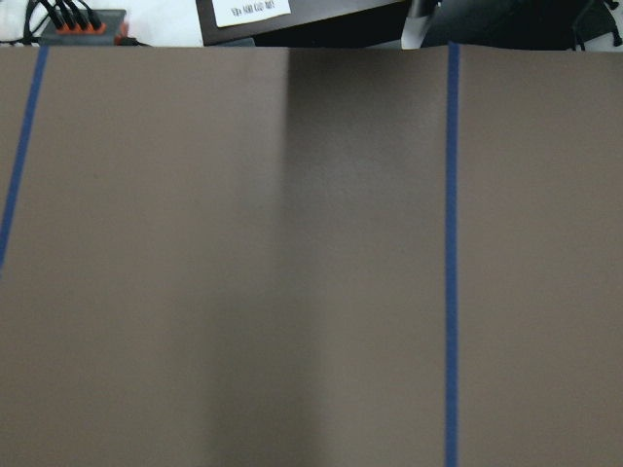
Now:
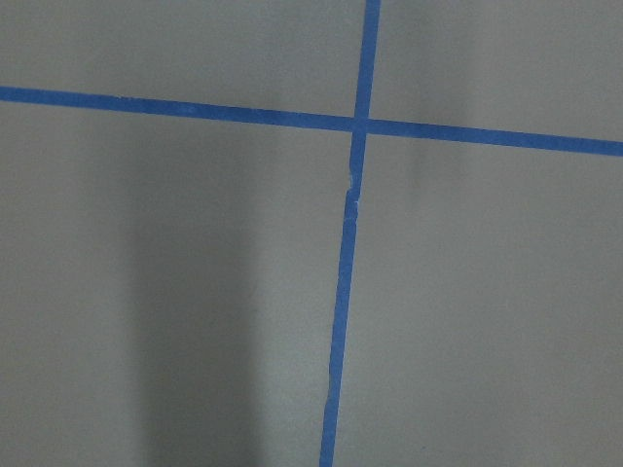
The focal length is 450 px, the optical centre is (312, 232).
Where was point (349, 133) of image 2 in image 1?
out of view
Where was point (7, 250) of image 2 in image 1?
out of view
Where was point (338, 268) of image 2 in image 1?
out of view
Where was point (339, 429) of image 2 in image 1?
out of view
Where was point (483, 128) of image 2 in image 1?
out of view
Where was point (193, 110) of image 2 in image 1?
out of view
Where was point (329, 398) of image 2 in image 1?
out of view
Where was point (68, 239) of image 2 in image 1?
out of view
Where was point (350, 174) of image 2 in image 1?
out of view
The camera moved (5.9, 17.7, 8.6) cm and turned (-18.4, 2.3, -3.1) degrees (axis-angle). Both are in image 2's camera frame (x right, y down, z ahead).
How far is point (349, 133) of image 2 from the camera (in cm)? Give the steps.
Match in image 1: out of view, so can't triangulate
Depth by eye ≈ 31.8 cm
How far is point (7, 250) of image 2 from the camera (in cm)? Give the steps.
Match in image 1: out of view, so can't triangulate
Depth by eye ≈ 32.5 cm
